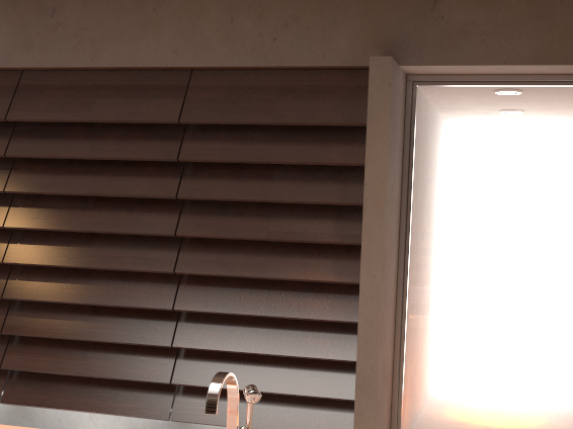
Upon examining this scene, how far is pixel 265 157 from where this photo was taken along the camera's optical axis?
14.5 feet

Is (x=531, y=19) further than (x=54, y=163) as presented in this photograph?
No

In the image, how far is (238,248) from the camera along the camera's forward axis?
4.53 metres

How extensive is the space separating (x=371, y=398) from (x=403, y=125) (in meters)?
1.38

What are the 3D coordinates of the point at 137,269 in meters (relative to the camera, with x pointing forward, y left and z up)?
(4.59, 0.76, -0.28)

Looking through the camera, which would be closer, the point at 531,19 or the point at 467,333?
the point at 531,19

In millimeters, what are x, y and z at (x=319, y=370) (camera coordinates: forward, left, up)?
(4403, -163, -774)

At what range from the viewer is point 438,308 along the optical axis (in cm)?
455

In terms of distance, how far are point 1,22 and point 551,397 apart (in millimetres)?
3470

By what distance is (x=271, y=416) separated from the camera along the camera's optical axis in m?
4.43

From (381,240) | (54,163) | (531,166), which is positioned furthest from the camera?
(54,163)

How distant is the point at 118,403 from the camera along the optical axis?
4645 mm

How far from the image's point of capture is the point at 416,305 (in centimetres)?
458

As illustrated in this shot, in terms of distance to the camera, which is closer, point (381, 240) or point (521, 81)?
point (381, 240)

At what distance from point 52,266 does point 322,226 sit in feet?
4.82

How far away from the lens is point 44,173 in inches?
189

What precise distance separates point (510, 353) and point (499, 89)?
1316 mm

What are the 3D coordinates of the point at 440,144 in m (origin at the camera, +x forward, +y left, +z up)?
(4.56, -0.78, 0.35)

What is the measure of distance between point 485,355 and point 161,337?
165 cm

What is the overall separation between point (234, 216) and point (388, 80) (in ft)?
3.40

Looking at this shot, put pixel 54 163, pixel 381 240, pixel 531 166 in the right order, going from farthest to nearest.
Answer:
pixel 54 163 → pixel 531 166 → pixel 381 240

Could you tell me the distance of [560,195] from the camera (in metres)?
4.40

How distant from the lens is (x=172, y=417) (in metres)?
4.54
